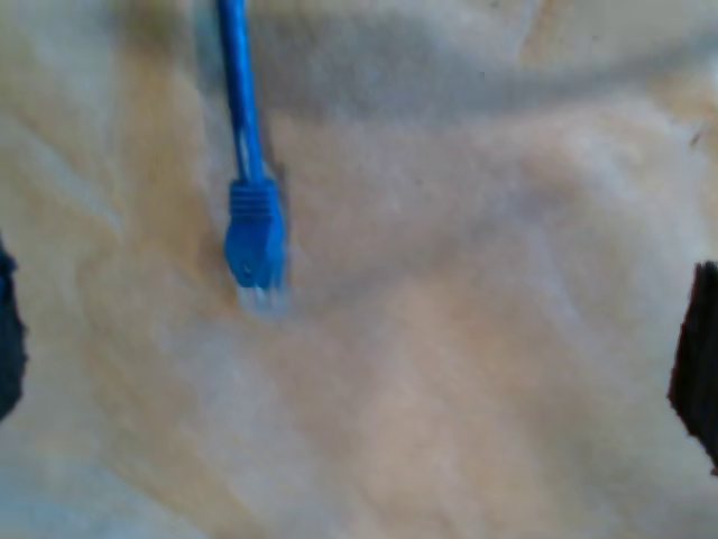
**Question:** Where along the depth axis is the brown paper mailer at [471, 338], counting from the camera? Use a full sentence.
**Answer:** The depth of the brown paper mailer at [471, 338] is 21 centimetres.

**Question:** Report the depth value at point [367, 430]. Tell me briefly.
**Answer:** Measured from the camera, point [367, 430] is 21 centimetres away.

**Question:** distance from camera to point [677, 221]? Tell me briefly.
**Answer:** Point [677, 221] is at a depth of 20 centimetres.

**Question:** Based on this photo, what's the distance between point [595, 143] and the brown paper mailer at [471, 338]? Use a full sentence.
**Answer:** The direct distance between point [595, 143] and the brown paper mailer at [471, 338] works out to 7 centimetres.

**Question:** point [453, 451] further from lens than point [325, 107]
**Answer:** Yes.

**Question:** Estimate the camera's range to point [560, 213]. Use a full sentence.
**Answer:** From the viewpoint of this photo, point [560, 213] is 20 centimetres away.

**Question:** Distance, point [453, 451] to point [367, 430]? Tell me briefly.
**Answer:** From point [453, 451] to point [367, 430] it is 3 centimetres.

